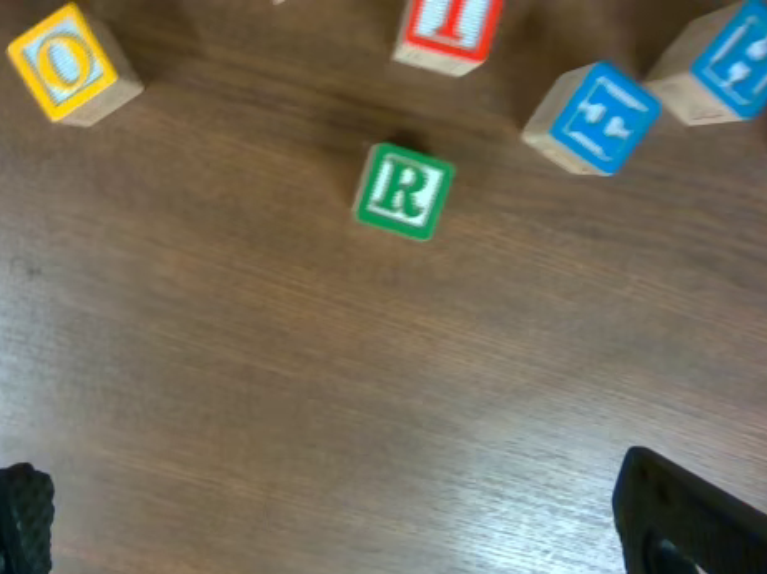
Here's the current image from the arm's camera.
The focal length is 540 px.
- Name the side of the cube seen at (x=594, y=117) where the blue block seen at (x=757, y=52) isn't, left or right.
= left
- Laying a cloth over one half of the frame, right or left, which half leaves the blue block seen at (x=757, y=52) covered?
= right
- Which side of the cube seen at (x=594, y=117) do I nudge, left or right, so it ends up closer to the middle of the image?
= right
